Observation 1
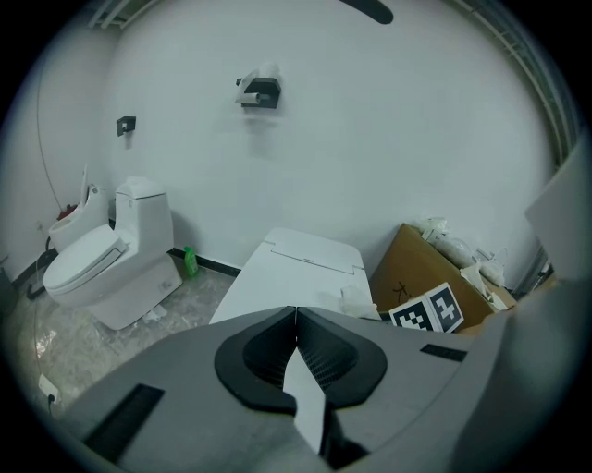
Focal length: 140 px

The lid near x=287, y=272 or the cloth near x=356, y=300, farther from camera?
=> the lid
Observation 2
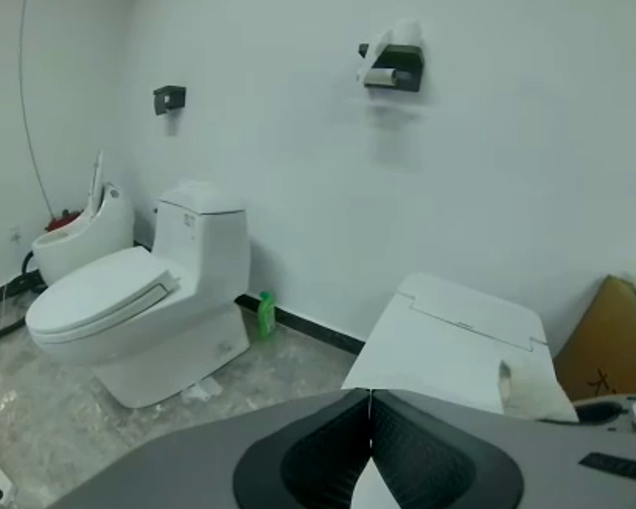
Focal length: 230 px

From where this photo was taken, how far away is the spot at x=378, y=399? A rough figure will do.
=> 4 inches
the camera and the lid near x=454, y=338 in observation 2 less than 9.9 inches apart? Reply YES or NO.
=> NO
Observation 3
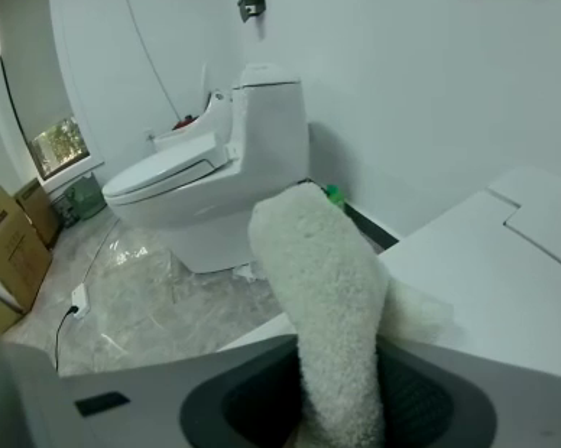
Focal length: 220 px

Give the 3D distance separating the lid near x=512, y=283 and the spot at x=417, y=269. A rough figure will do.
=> 3 inches
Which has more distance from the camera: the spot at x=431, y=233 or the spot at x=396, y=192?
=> the spot at x=396, y=192
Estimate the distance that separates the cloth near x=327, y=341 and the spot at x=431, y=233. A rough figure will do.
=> 6 inches
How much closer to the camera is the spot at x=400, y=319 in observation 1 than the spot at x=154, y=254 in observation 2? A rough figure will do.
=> 30 inches
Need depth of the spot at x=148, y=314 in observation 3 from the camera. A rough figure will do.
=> 32 inches
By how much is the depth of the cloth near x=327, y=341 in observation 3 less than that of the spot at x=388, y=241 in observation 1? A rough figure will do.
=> 24 inches
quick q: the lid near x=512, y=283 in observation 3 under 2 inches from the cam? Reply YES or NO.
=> NO
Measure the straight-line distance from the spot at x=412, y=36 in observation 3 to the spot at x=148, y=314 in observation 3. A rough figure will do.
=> 48 inches
